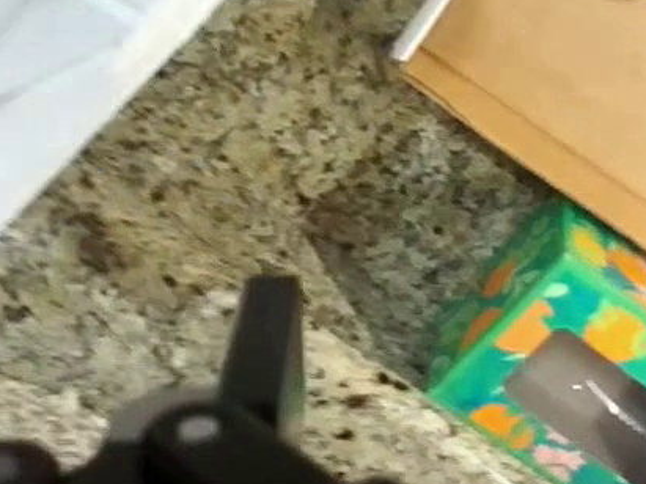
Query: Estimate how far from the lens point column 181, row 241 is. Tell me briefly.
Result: About 617mm.
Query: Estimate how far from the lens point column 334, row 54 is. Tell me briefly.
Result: About 664mm.
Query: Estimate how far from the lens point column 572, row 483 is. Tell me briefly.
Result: About 662mm.
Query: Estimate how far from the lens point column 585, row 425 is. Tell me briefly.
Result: About 643mm.
